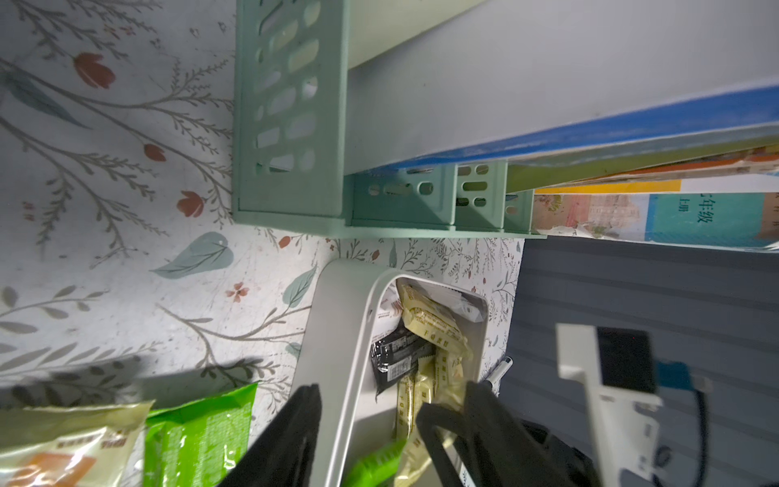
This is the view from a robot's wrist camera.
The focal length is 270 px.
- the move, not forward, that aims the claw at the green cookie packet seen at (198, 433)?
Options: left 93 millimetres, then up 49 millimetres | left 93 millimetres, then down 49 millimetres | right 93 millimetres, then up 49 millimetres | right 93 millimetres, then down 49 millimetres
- left 93 millimetres, then down 49 millimetres
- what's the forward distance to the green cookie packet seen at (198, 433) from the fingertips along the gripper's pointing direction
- 17 millimetres.
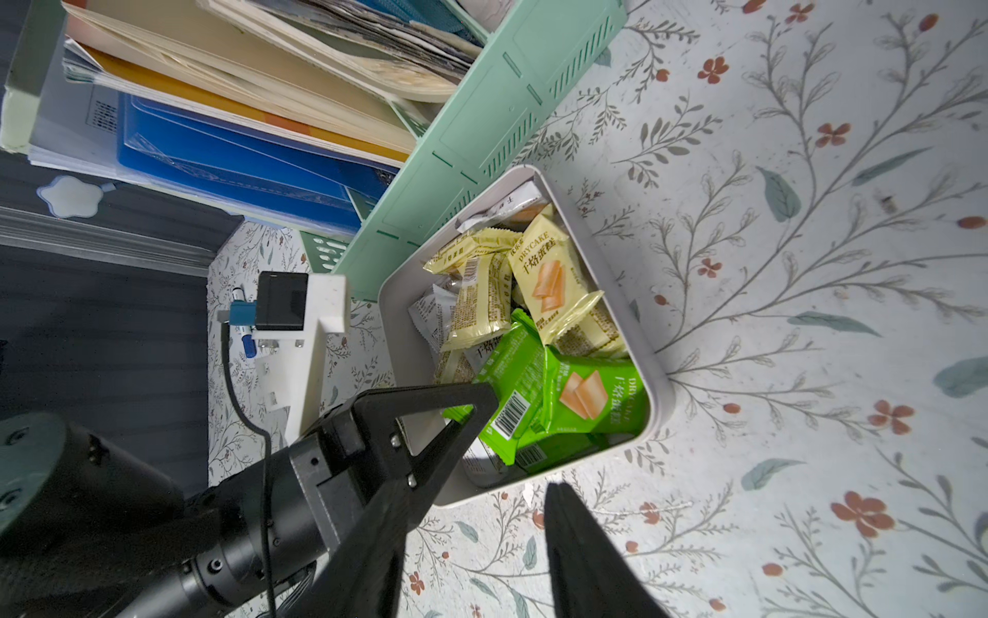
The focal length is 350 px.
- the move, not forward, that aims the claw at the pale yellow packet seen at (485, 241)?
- Right 3 millimetres, then up 10 millimetres.
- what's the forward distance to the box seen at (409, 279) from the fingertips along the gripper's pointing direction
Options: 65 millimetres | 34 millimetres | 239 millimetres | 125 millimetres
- 239 millimetres
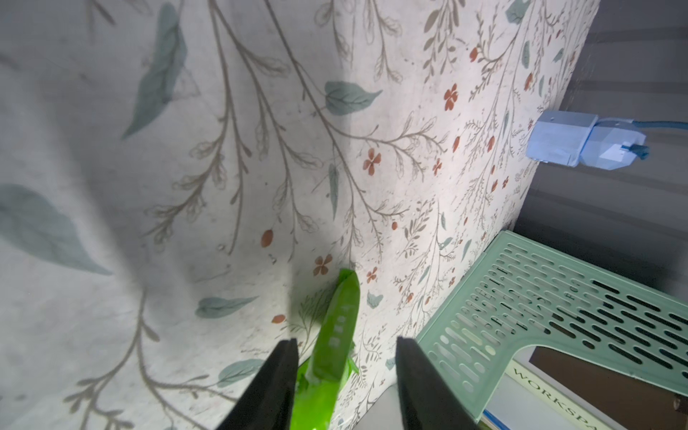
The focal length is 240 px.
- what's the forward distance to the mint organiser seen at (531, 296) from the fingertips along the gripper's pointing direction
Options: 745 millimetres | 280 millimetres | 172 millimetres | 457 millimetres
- 172 millimetres
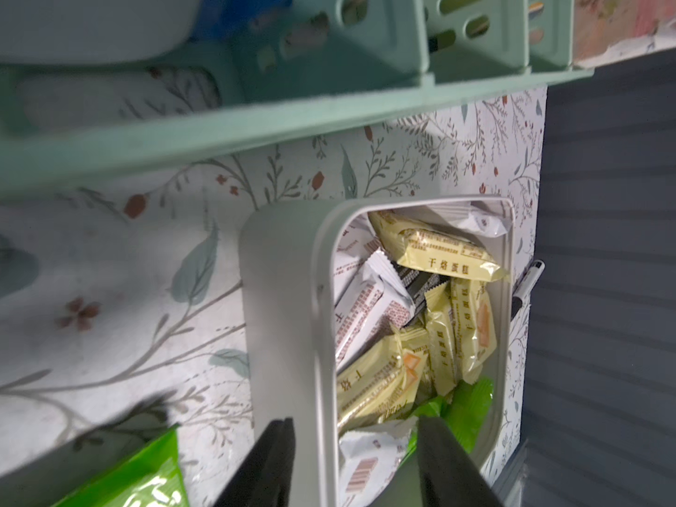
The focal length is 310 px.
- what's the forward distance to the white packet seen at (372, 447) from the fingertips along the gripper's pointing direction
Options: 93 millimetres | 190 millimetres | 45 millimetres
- 45 millimetres
